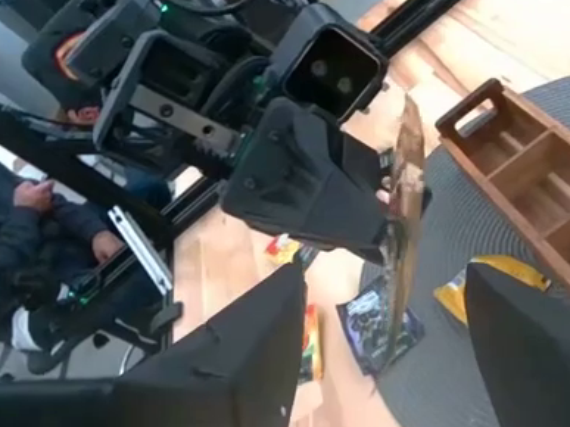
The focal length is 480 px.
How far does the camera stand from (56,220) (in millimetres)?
1653

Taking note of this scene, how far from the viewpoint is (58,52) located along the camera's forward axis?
2192mm

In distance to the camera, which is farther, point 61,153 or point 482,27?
point 61,153

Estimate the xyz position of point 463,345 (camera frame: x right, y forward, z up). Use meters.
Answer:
(0.140, 0.360, -0.103)

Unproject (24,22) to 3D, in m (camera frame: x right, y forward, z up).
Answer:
(-2.375, 4.661, 1.762)

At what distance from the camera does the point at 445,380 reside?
35.5 cm

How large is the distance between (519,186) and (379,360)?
18.8cm

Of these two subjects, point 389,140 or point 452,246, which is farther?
point 389,140

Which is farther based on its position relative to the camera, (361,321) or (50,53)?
(50,53)

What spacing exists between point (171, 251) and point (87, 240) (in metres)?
0.947

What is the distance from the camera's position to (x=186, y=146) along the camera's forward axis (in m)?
0.228

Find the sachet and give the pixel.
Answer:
(404, 214)

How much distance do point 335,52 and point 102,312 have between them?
817mm

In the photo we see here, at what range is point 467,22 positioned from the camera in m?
0.599

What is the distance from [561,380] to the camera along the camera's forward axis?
65 millimetres

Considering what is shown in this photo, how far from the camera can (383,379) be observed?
393 millimetres

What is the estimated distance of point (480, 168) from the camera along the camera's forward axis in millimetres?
430
